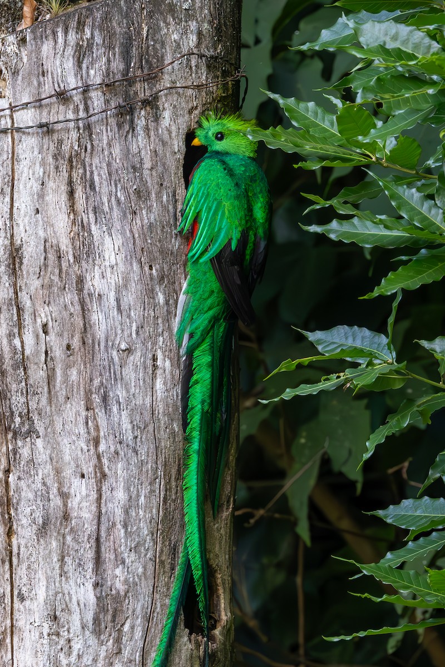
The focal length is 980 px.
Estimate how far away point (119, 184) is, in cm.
111.1
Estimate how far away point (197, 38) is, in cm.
112.9
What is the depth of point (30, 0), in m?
1.156
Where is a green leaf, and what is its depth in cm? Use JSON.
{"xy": [366, 233], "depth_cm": 95.4}
